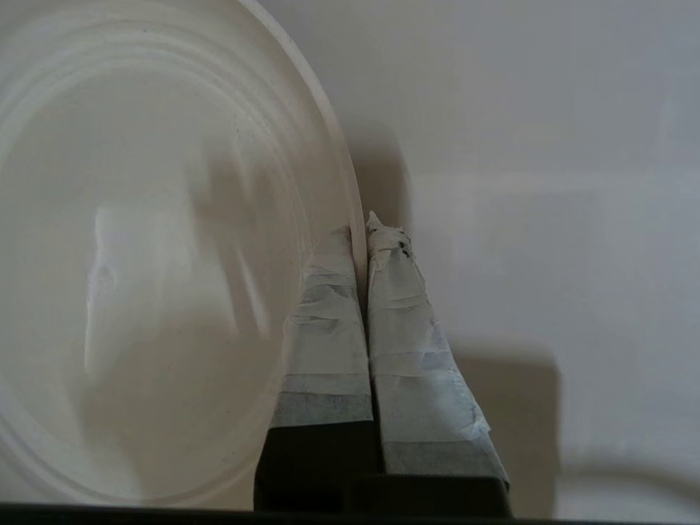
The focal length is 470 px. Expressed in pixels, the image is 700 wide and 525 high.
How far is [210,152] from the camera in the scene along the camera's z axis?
17.4cm

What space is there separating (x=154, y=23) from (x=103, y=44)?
0.083ft

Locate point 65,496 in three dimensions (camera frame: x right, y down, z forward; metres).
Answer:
(-0.112, 0.093, 0.177)

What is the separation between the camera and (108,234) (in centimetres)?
19.0

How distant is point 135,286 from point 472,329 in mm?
133

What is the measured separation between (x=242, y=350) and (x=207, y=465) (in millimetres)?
45

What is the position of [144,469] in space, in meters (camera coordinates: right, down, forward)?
(-0.082, 0.082, 0.181)

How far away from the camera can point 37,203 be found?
19.3 cm

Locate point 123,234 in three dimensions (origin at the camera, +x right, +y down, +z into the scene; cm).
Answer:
(-9.4, -1.2, 18.8)

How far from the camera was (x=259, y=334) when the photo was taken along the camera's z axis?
0.173 meters

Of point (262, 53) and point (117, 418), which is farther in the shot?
point (117, 418)

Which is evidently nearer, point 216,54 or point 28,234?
point 216,54

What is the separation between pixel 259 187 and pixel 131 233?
0.204ft

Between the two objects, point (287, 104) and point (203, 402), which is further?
point (203, 402)

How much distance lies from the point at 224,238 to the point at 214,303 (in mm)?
26

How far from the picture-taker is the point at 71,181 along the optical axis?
19.0cm

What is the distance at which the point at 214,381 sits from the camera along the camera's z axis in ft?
0.593

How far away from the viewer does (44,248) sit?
0.195 meters

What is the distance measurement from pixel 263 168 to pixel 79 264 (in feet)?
0.313

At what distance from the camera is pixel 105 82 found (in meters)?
0.178

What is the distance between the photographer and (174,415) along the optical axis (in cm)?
18.4
